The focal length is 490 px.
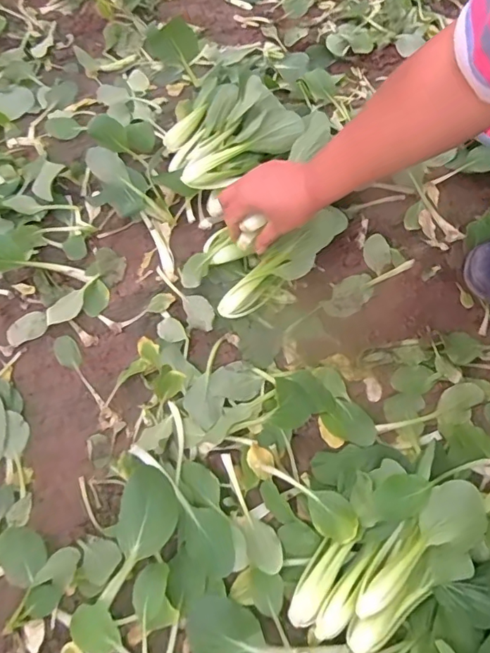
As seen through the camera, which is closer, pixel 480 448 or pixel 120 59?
pixel 480 448

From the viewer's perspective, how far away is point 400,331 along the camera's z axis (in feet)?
1.975

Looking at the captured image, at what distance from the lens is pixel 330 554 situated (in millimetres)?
513

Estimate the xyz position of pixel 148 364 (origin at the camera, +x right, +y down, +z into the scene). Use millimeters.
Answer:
(-117, 43, 635)

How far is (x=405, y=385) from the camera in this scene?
582 mm

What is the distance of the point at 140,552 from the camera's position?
49.7cm

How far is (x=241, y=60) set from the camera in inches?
30.37

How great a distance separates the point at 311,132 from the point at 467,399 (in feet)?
1.202

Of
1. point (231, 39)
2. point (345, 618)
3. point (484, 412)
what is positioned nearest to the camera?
point (345, 618)

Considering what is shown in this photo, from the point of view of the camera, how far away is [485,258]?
0.597 m

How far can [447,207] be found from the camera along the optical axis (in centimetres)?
65.7

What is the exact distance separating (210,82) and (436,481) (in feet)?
2.024

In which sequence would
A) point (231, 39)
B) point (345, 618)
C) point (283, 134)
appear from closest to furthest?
point (345, 618), point (283, 134), point (231, 39)

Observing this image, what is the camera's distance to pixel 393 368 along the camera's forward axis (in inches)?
23.31

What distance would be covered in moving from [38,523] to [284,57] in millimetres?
737

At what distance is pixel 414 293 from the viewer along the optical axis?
61.1 cm

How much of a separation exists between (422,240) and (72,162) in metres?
0.520

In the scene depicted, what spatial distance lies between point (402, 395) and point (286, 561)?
21.5 cm

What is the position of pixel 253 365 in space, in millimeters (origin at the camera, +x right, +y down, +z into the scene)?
(11, 43, 600)

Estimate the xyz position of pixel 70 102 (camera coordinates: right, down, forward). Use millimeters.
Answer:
(-285, -370, 792)

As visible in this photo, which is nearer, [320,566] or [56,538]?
[320,566]

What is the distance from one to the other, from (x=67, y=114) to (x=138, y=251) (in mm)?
294

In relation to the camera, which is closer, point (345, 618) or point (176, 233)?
point (345, 618)
